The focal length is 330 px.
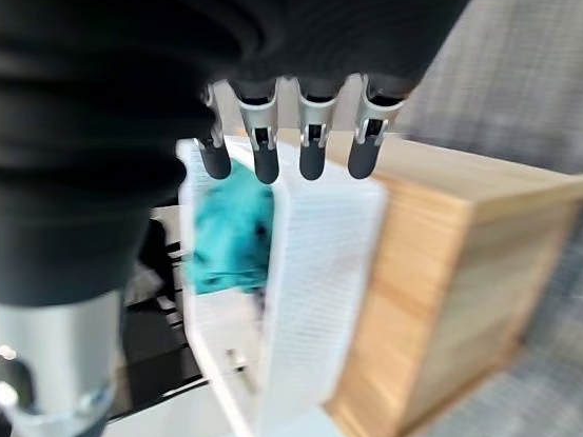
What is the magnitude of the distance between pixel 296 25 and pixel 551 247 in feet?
1.608

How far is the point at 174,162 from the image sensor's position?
0.066 metres

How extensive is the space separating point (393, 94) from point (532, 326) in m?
0.614

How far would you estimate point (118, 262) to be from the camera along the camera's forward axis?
0.227ft

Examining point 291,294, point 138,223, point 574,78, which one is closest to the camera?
point 138,223

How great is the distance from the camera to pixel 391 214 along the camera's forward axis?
1.008 feet

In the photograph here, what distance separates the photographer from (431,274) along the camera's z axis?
0.932 feet

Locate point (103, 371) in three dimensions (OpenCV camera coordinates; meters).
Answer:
(-0.049, 0.040, 0.083)

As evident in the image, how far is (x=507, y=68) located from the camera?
54.0cm

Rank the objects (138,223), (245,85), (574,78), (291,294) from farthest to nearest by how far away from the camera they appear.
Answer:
1. (574,78)
2. (291,294)
3. (245,85)
4. (138,223)

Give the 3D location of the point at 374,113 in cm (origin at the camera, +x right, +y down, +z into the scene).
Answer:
(3.1, -4.0, 12.9)

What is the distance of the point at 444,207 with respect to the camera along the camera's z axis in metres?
0.266

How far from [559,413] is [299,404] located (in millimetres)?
464

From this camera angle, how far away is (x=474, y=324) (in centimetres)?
36.7

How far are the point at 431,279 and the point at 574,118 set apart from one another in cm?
38.9

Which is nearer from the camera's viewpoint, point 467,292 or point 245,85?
point 245,85

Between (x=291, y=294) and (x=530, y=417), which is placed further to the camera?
(x=530, y=417)

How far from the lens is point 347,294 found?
13.18 inches

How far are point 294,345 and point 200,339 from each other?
268mm

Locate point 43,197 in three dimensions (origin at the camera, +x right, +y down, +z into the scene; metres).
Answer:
(-0.038, -0.003, 0.049)

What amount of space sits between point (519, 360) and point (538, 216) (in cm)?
36.7

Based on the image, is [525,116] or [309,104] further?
[525,116]

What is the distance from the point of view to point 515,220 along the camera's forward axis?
0.311 m
